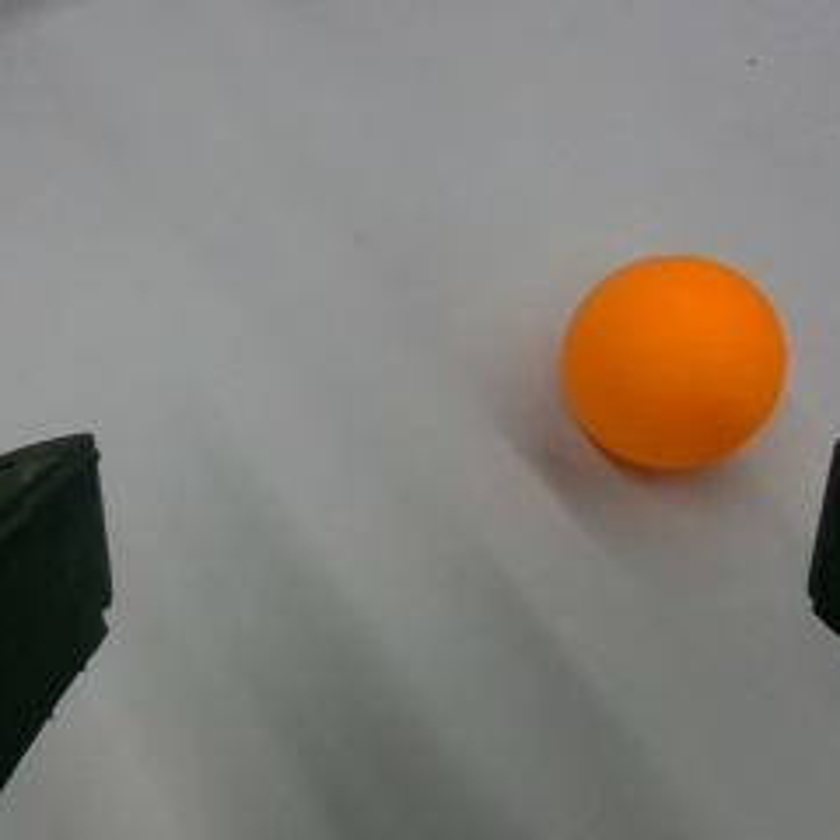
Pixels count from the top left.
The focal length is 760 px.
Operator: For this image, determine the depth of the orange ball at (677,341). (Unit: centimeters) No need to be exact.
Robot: The camera is 13 cm from the orange ball at (677,341).
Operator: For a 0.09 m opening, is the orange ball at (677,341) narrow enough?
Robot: Yes
